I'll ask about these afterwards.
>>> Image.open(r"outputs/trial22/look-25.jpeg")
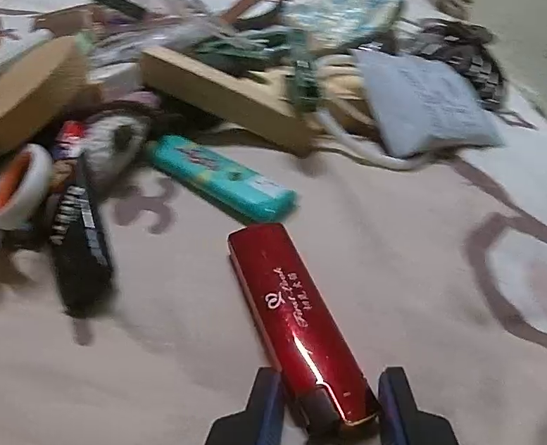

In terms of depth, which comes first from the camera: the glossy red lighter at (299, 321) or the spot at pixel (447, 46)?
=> The glossy red lighter at (299, 321).
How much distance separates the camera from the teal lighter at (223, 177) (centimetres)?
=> The depth is 18.2cm.
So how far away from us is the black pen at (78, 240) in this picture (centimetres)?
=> 14.6cm or so.
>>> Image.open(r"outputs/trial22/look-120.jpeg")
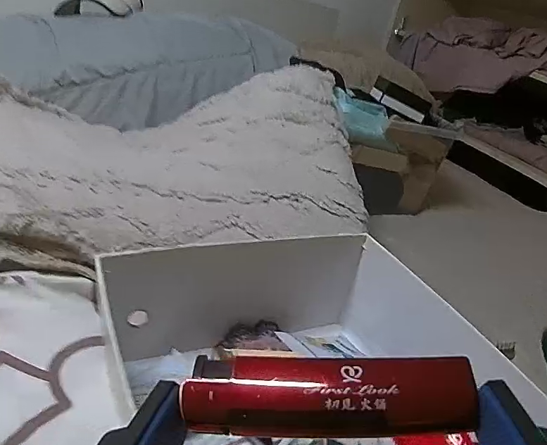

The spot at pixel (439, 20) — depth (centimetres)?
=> Somewhere near 142.6cm.
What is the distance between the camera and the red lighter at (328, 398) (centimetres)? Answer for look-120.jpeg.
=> Roughly 10.3cm from the viewpoint.
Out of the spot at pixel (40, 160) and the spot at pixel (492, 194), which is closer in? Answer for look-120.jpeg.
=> The spot at pixel (40, 160), I think.
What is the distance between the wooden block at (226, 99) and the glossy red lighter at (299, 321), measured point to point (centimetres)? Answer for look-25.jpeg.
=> About 12.4cm, straight-line.
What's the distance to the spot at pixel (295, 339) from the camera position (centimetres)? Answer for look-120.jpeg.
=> Looks like 38.8cm.
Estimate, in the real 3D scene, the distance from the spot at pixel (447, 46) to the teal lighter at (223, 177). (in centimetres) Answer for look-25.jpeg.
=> Looks like 20.9cm.
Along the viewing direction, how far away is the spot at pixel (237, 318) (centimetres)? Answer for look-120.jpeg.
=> 40.2cm.
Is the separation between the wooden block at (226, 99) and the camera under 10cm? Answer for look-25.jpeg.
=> No.
